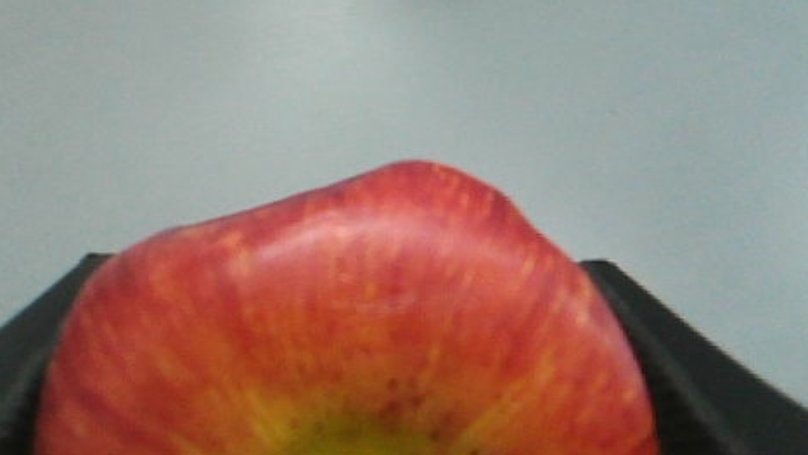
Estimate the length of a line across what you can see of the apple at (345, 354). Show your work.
Actual span ~ 6.2 cm
Opposite edges: (54, 354), (632, 354)
Span in pixels = 632 - 54 = 578 px
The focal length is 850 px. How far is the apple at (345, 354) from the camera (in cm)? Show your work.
Depth = focal length * actual span / span in pixels = 850 * 6.2 / 578 = 9.1 cm
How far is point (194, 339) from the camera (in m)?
0.08
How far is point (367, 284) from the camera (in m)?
0.09
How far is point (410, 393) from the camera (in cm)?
8.1
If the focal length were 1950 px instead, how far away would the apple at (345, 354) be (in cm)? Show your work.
Depth = focal length * actual span / span in pixels = 1950 * 6.2 / 578 = 20.9 cm
